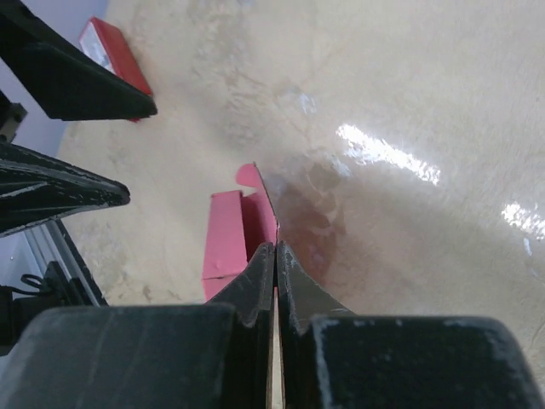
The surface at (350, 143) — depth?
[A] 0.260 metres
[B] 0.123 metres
[A] 0.260 metres
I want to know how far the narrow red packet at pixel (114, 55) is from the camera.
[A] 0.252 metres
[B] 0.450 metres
[B] 0.450 metres
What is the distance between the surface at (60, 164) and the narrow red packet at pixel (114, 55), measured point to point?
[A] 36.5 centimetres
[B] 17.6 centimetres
[A] 36.5 centimetres
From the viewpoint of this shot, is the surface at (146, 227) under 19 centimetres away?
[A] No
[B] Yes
[A] No
